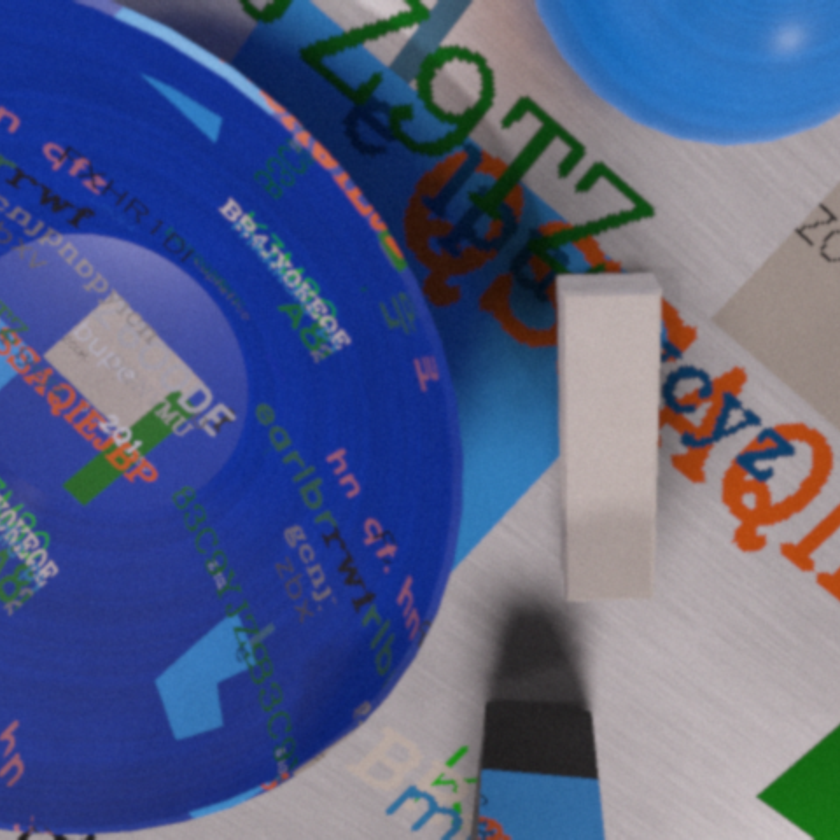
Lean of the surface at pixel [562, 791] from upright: 0°
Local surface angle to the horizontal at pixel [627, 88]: 64°
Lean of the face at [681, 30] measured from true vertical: 53°
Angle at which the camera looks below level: 68°
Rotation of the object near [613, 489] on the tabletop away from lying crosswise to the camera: 86°
